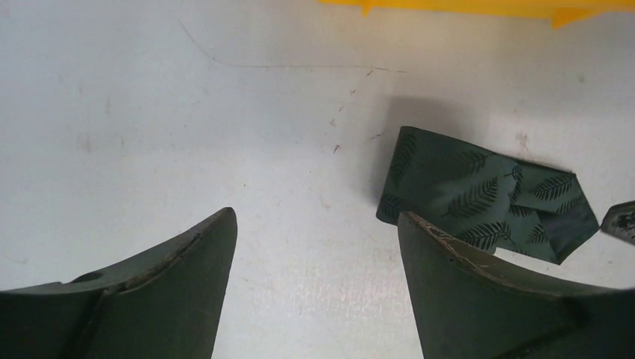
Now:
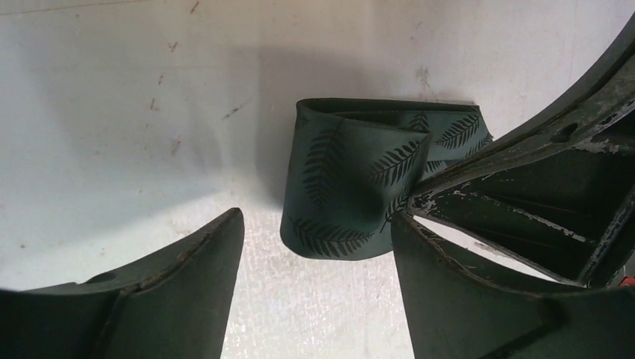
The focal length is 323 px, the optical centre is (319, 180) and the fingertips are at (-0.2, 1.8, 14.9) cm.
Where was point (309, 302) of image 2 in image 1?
[396, 298]
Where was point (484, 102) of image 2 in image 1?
[584, 173]
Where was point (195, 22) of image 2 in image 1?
[368, 80]
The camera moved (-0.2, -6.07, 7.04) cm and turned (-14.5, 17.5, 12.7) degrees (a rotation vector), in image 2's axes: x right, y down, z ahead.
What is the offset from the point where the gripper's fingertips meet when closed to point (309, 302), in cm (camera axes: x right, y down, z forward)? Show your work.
Match in image 1: (396, 298)
Lens distortion: small
With the camera's turn undone = (396, 298) rotated by (14.5, -17.5, -12.7) degrees = (308, 202)
Parallax in y = 202 − 302 = -100 px
Pixels from centre = 202 − 180 = 22 px
Depth = (focal length × move down − pixels from centre × move ahead) / parallax = (323 × (-6.07) − 22 × 7.04) / (-100) = (-1960.61 − 154.88) / (-100) = -2115.49 / (-100) = 21.2 cm
Right of the camera = (x − centre x) × depth / focal length = (309 − 319) × 21.2 / 323 = -0.7 cm
Down from the camera = (y − centre y) × depth / focal length = (302 − 180) × 21.2 / 323 = 8.0 cm
From the fingertips = (right, down, depth) − fingertips = (-0.7, 8.0, 21.2) − (-0.2, 1.8, 14.9) = (-0.5, 6.2, 6.3) cm
Would closing now pinch that exact spot? no
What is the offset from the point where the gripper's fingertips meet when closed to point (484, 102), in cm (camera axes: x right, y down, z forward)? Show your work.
Match in image 1: (584, 173)
Lens distortion: small
With the camera's turn undone = (584, 173) rotated by (14.5, -17.5, -12.7) degrees = (443, 55)
Parallax in y = 55 − 102 = -47 px
Pixels from centre = 55 − 180 = -125 px
Depth = (focal length × move down − pixels from centre × move ahead) / parallax = (323 × (-6.07) − (-125) × 7.04) / (-47) = (-1960.61 − (-880)) / (-47) = -1080.61 / (-47) = 23.0 cm
Right of the camera ≈ 11.9 cm
Down from the camera ≈ -5.6 cm
From the fingertips = (right, down, depth) − fingertips = (11.9, -5.6, 23.0) − (-0.2, 1.8, 14.9) = (12.1, -7.4, 8.1) cm
Would closing now pinch that exact spot? no
